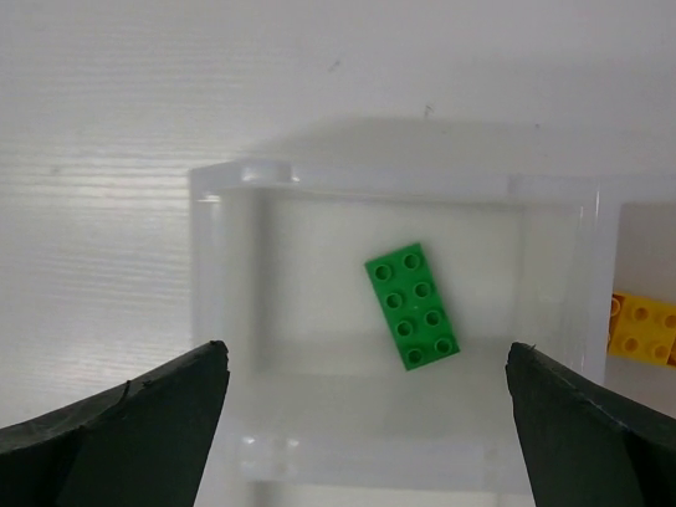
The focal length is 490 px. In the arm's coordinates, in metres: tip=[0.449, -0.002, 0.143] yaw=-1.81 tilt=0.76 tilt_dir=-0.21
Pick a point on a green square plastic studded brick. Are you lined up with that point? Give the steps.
Green square plastic studded brick: pixel (401, 277)
Spot straight below the gripper: (380, 303)
Error right in the image ≈ 0.011 m
Error up in the image ≈ 0.014 m
Image right, in the arm's axes = (cos(yaw), sin(yaw)) = (cos(-1.81), sin(-1.81)) = (-0.237, -0.972)
Image up, in the arm's axes = (-sin(yaw), cos(yaw)) = (0.972, -0.237)
Move = error right × image right + error up × image up = 0.011 × (-0.237, -0.972) + 0.014 × (0.972, -0.237) = (0.011, -0.014) m
Goal = tip + move = (0.449, -0.002) + (0.011, -0.014) = (0.460, -0.016) m
Distance to move = √(0.011² + (-0.014)²) = 0.018 m
Lined up (within 0.02 m)? 0.018 < 0.02, so yes
